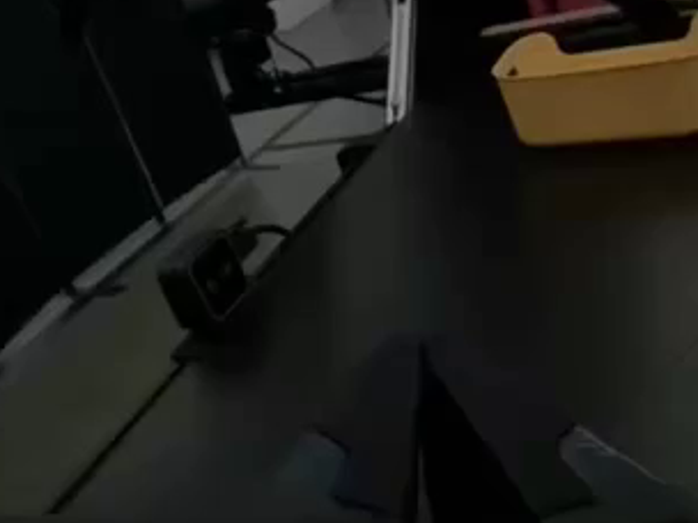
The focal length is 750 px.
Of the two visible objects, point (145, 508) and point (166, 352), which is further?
point (166, 352)

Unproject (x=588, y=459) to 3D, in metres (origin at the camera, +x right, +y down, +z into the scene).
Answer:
(0.021, 0.018, 0.067)

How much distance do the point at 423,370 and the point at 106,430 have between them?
352 millimetres

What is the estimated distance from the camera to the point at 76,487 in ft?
1.21

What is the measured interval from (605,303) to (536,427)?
0.31m

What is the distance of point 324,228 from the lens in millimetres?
542

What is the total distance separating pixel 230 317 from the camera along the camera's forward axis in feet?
1.54

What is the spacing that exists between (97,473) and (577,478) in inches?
13.83

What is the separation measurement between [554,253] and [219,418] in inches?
8.05

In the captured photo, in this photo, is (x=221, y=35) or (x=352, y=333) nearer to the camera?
(x=352, y=333)

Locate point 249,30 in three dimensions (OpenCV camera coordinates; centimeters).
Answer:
(-11.6, -26.8, 85.3)

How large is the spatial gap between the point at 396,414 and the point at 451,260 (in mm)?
375

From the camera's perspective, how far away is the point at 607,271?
1.281 ft

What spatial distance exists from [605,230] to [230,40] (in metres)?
0.57

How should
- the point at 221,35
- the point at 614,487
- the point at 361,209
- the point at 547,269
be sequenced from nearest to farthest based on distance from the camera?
the point at 614,487
the point at 547,269
the point at 361,209
the point at 221,35

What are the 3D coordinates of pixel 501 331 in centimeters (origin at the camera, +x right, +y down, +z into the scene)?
(7.6, 3.5, 37.3)

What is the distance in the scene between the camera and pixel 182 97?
2811 millimetres

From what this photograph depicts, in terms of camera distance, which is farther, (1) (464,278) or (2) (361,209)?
(2) (361,209)

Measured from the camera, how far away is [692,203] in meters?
0.42

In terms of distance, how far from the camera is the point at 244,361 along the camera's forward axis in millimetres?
419

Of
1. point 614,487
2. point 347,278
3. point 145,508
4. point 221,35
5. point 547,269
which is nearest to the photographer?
point 614,487

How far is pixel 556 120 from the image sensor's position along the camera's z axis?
20.57 inches

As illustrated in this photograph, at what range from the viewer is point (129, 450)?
1.249 feet
